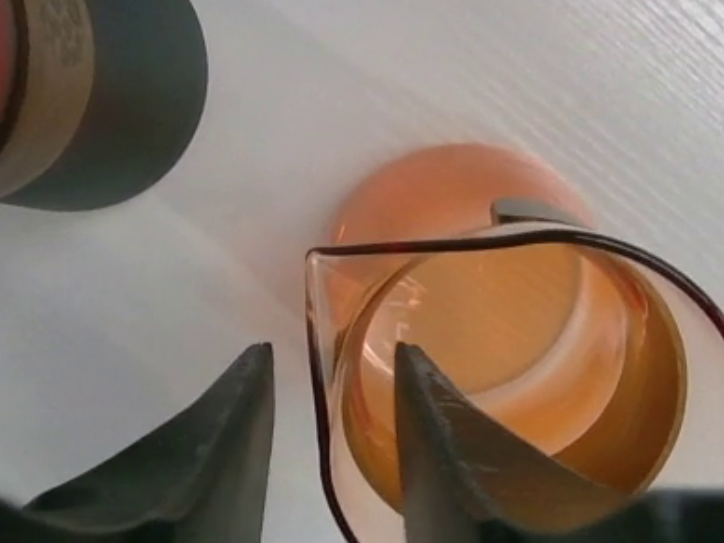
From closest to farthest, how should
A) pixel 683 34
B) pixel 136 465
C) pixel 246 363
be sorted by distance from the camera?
pixel 136 465 → pixel 246 363 → pixel 683 34

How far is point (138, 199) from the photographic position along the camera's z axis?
0.781ft

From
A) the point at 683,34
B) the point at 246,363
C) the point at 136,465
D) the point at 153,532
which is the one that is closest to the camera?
the point at 153,532

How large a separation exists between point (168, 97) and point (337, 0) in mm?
61

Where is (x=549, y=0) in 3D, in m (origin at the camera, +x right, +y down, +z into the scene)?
(0.057, -0.083, 0.223)

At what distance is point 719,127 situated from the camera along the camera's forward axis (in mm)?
229

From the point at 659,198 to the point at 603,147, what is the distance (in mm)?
25

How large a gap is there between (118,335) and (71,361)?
2.0 centimetres

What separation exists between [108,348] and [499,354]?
0.436 ft

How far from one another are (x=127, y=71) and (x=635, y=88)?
152 millimetres

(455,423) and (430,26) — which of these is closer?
(455,423)

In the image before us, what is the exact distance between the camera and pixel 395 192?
234 millimetres

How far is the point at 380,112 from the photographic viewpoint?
231 mm

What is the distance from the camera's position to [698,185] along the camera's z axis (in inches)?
9.18

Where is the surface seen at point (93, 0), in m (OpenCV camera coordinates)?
(-0.060, -0.061, 0.161)

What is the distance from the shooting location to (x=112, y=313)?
24.6cm

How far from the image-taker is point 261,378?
124mm

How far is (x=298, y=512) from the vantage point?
259 mm

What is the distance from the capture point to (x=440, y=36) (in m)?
0.226

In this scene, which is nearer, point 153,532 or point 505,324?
point 153,532

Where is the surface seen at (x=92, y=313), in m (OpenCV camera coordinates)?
(-0.093, 0.014, 0.246)

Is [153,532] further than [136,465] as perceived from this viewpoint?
No

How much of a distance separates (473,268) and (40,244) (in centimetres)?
14.5
